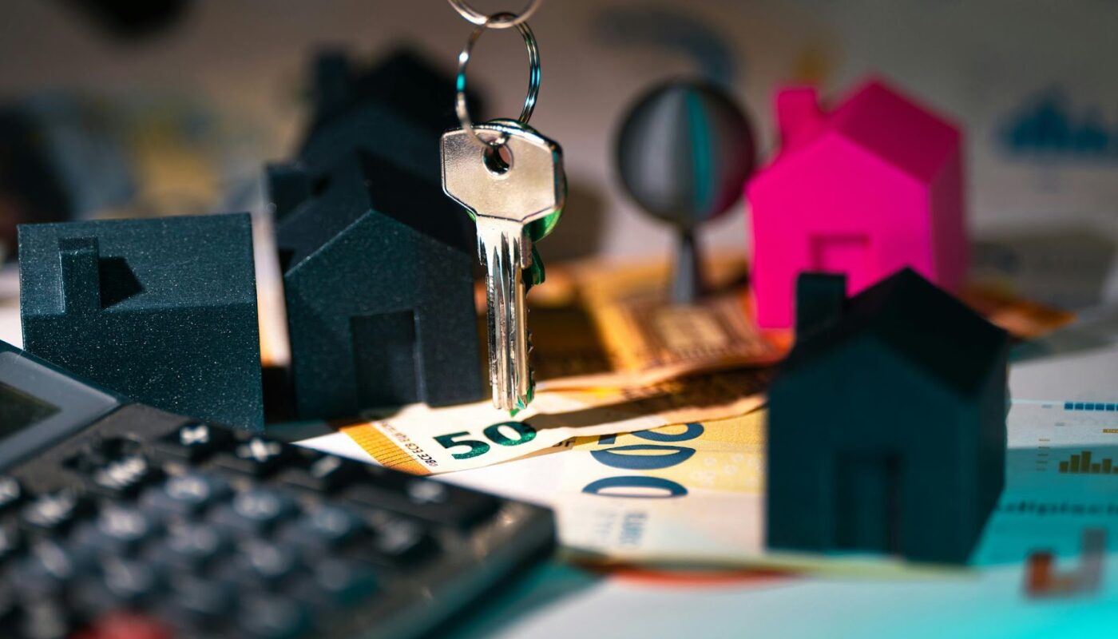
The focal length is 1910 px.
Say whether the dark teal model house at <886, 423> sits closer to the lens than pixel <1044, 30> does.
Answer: yes
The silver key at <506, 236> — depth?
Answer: Around 34.0 cm.
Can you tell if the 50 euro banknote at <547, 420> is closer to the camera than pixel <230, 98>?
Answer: yes
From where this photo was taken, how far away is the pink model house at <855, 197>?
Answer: Around 40.5 cm.
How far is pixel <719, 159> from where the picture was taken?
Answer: 42.2 cm or so.
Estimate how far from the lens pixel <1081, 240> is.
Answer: That's 48.2 cm.
